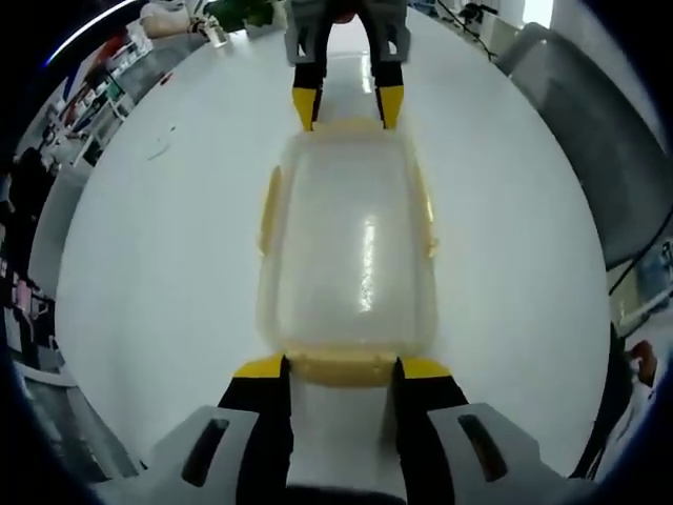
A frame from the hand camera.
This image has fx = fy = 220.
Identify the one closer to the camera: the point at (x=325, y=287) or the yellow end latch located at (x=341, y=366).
the yellow end latch located at (x=341, y=366)

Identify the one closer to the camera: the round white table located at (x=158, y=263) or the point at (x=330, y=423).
the point at (x=330, y=423)

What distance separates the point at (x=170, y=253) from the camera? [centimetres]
17.3 cm

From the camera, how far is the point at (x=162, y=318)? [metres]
0.153 m

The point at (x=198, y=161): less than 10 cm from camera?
no

